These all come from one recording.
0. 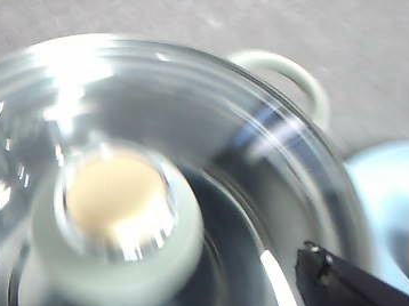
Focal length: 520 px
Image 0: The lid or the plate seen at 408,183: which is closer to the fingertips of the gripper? lid
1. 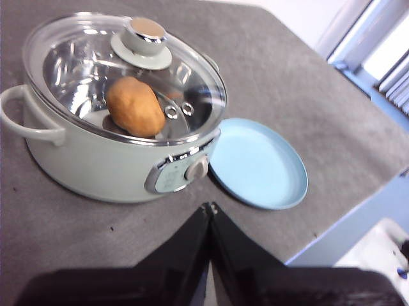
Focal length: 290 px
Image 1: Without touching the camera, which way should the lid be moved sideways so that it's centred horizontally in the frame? right
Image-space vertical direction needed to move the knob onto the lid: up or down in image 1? up
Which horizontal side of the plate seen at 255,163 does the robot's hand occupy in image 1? left
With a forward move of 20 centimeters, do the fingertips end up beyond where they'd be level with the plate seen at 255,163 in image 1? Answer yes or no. no
